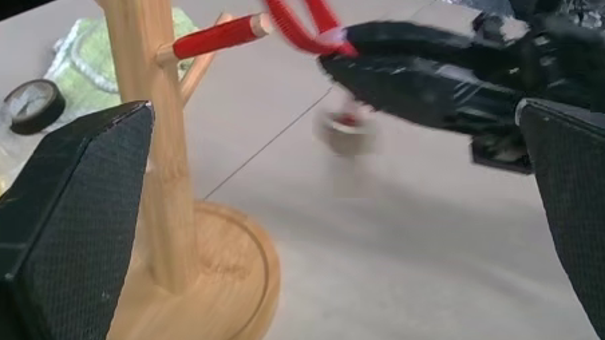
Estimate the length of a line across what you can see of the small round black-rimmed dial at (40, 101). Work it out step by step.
Physical span ~ 4.9 cm
Endpoints: (11, 120), (60, 90)
Span in pixels = sqrt((60 - 11)**2 + (120 - 90)**2) = 57 px
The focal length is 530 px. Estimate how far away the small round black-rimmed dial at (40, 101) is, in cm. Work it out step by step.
Distance from the camera = focal length * physical span / span in pixels = 530 * 4.9 / 57 = 45.6 cm
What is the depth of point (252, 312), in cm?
31.4
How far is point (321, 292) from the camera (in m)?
0.334
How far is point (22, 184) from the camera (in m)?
0.069
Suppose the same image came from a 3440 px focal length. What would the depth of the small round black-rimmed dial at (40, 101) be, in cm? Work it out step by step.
Distance from the camera = focal length * physical span / span in pixels = 3440 * 4.9 / 57 = 295.7 cm
